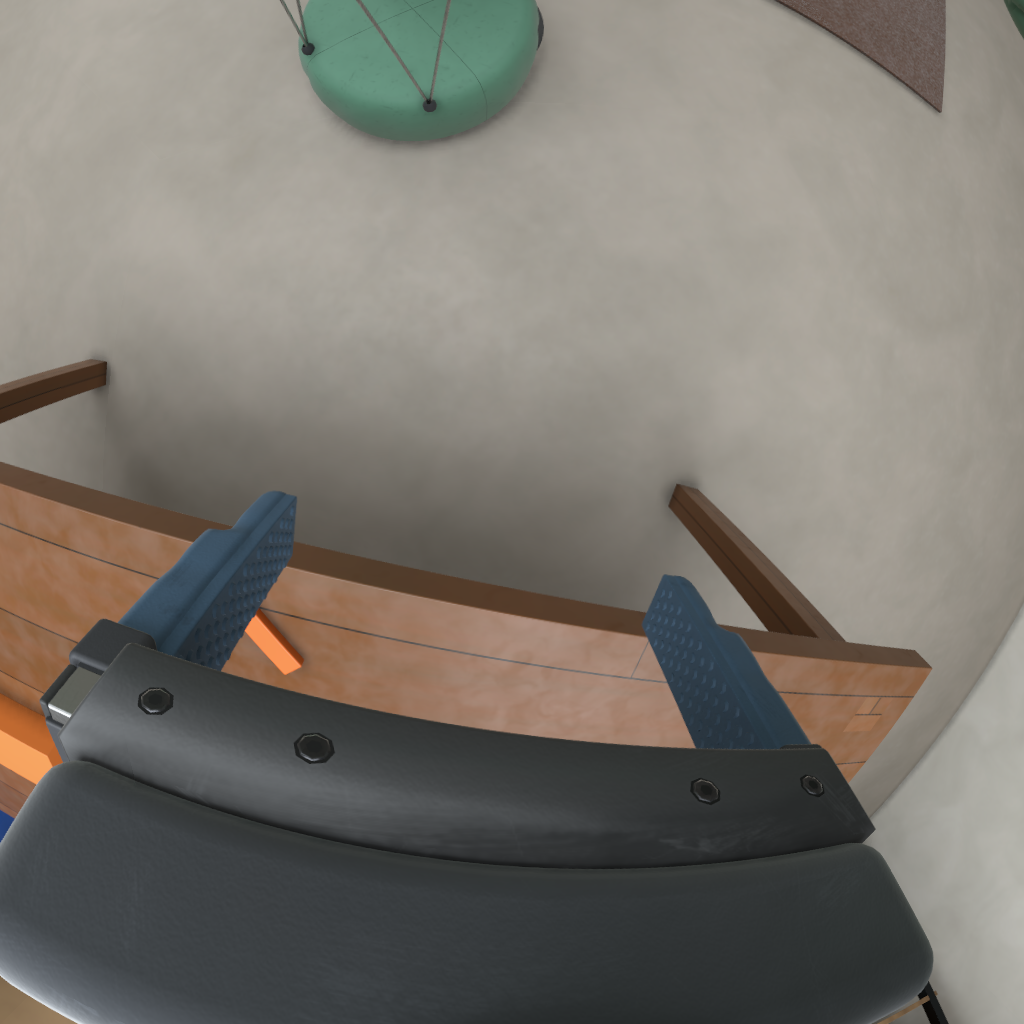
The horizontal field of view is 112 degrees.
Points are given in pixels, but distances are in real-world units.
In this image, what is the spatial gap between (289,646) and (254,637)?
3.7 cm

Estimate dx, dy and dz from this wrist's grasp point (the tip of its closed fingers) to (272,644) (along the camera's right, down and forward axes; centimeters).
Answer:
(-22.7, 11.5, 31.5)

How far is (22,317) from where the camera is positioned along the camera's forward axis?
102.9 centimetres

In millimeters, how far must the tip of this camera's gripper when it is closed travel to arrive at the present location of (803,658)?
543

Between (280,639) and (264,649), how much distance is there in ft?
0.072

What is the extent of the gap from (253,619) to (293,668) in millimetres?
66

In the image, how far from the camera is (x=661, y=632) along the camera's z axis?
0.484 feet

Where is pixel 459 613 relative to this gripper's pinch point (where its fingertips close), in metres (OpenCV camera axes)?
(-0.039, 0.078, 0.325)

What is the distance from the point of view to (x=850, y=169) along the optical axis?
3.360ft

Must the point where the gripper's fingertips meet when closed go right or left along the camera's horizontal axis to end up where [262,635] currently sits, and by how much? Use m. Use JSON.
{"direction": "left", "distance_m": 0.235}

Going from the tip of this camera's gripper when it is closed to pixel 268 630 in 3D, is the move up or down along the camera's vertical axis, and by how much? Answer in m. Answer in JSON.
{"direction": "down", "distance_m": 0.099}

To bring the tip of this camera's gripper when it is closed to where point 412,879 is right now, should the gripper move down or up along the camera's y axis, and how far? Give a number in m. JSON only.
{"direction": "down", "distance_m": 0.019}

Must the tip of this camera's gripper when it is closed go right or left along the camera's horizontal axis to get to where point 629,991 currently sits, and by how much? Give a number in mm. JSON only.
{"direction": "right", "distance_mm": 20}

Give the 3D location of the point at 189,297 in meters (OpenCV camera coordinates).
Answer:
(-0.834, -0.554, 1.091)

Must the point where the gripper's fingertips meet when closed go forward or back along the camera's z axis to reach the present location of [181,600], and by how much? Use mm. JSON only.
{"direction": "back", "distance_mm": 68}

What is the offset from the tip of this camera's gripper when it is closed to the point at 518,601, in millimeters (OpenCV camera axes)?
(16, 71, 352)

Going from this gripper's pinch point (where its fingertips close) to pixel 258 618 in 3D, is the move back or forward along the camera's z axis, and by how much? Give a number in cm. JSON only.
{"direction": "forward", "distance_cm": 30.3}

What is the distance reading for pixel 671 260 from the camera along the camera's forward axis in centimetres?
113.7

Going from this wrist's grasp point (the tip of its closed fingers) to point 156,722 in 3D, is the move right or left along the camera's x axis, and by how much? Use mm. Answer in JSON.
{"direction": "left", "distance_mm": 31}

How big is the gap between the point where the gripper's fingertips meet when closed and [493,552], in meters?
1.270
